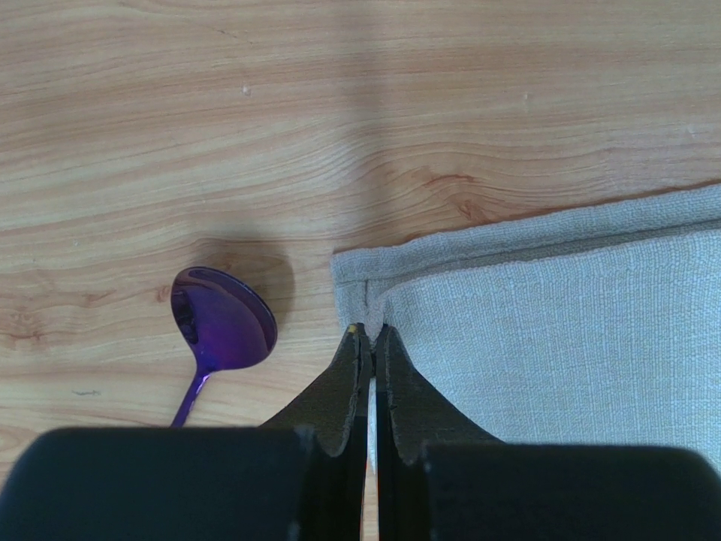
camera depth of the napkin at (623,316) - 14.9 centimeters
camera depth of the spot at pixel (695,368) - 15.1 centimeters
estimated depth of the spoon at (223,321) - 15.8 centimeters
the spot at pixel (90,349) depth (from camera) - 19.9 centimeters
farthest of the spot at pixel (358,124) and the spot at pixel (212,363) - The spot at pixel (212,363)
the spot at pixel (369,169) distance from lens - 15.0 centimeters
camera-to-spot at pixel (371,275) distance - 16.2 centimeters
measured distance the napkin at (623,316) to the spoon at (223,321) - 12.7 centimeters
